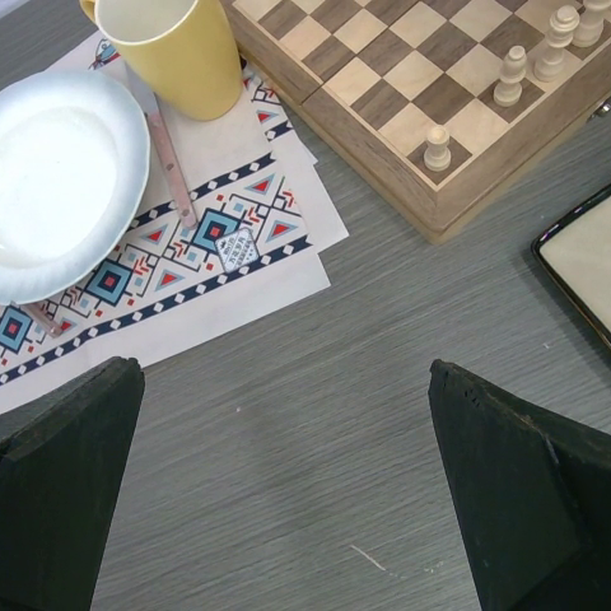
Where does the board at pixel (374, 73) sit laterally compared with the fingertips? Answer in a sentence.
Measured sideways from the fingers, the position of the board at pixel (374, 73) is 0.063 metres right.

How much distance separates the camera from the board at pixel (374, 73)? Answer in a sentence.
The distance from the camera to the board at pixel (374, 73) comes out to 0.355 metres.

